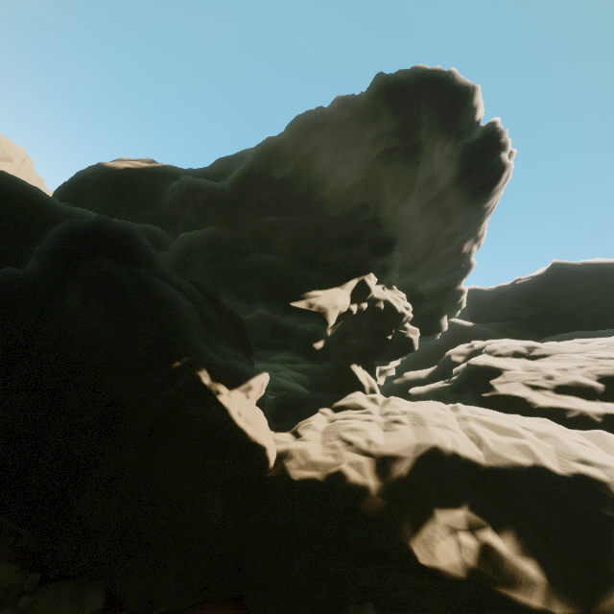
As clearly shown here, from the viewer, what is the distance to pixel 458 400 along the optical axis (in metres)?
19.9

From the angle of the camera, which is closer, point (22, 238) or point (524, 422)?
point (524, 422)

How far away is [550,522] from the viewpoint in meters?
7.87

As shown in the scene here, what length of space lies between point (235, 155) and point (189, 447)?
4104cm

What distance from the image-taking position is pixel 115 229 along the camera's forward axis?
8992 mm

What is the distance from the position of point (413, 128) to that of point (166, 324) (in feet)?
65.1

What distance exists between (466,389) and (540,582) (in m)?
12.6

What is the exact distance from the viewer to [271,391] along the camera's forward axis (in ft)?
80.4

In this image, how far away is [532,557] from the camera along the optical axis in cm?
716

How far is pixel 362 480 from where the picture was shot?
8.35 metres

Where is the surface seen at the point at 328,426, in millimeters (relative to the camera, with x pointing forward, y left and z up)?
(11219, -789, -4365)

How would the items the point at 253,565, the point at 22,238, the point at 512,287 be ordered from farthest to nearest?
the point at 512,287, the point at 22,238, the point at 253,565

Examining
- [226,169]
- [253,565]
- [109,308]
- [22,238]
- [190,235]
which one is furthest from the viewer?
[226,169]

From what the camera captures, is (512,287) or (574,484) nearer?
(574,484)

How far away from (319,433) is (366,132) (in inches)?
717

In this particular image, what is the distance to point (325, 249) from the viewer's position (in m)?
15.5

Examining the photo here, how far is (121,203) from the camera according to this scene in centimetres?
2602

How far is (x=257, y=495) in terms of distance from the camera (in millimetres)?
8891

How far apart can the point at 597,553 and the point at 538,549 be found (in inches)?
49.6

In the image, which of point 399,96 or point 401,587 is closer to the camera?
point 401,587

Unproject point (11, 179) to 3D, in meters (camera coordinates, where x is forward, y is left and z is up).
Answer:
(13.29, 12.81, 5.50)

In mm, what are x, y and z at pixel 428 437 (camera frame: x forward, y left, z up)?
(9570, -3783, -4082)

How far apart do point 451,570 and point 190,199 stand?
24013 millimetres
